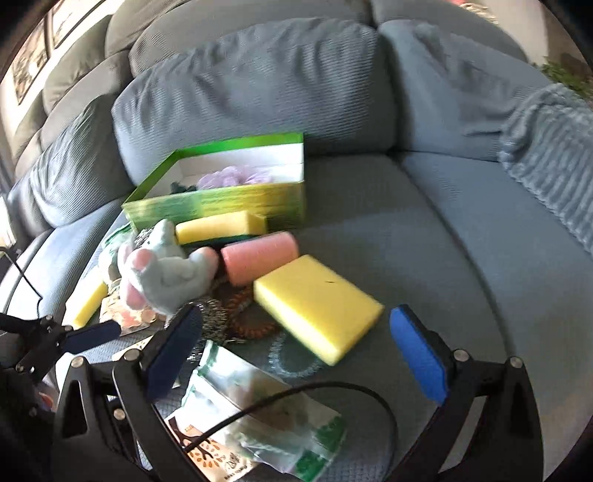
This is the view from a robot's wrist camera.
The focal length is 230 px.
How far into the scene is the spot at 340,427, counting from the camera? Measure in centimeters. 12.7
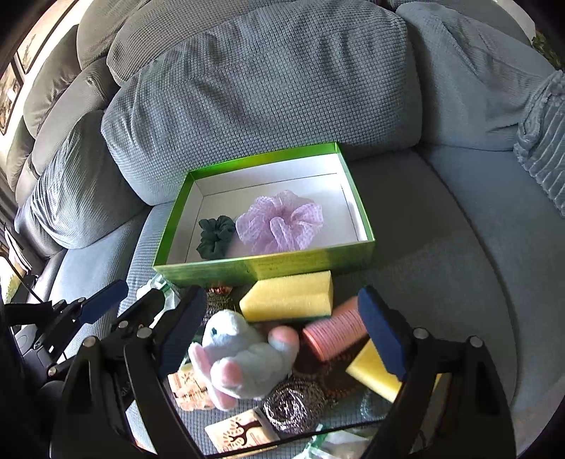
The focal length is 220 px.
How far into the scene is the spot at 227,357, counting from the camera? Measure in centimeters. 17.6
